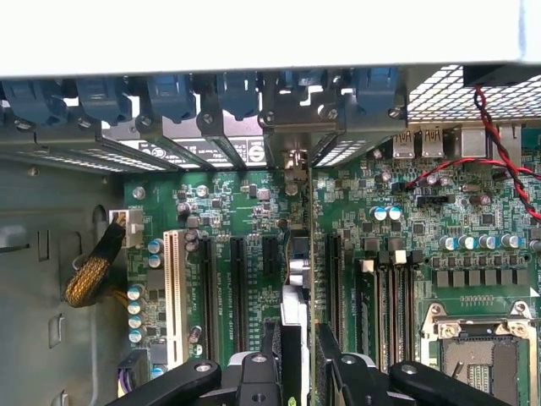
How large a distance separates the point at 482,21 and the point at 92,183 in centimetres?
19.7

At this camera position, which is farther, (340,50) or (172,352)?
(172,352)

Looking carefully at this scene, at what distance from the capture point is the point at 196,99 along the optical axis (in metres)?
0.105

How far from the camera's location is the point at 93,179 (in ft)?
0.641

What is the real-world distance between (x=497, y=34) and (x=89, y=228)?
20.1cm

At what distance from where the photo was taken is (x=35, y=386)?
0.471 ft

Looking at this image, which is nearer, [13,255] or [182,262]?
[13,255]

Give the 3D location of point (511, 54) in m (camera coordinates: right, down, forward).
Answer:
(0.049, -0.031, 0.067)

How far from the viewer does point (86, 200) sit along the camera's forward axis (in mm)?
189

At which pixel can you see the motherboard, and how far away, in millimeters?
(246,212), 219 millimeters

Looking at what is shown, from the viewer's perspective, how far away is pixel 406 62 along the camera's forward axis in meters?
0.067

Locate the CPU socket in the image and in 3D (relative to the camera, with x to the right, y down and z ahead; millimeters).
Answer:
[485, 356], at (142, 98, 216)

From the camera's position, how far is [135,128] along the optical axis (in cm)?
11.5

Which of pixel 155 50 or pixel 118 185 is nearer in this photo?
pixel 155 50

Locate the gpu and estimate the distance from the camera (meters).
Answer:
[298,284], 0.163 meters

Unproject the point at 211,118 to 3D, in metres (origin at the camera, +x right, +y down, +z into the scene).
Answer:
(-0.019, -0.029, 0.108)

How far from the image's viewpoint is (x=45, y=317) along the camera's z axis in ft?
0.496

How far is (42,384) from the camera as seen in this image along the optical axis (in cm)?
14.8

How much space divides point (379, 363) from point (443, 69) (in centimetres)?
18.3

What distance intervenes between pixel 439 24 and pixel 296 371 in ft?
0.448
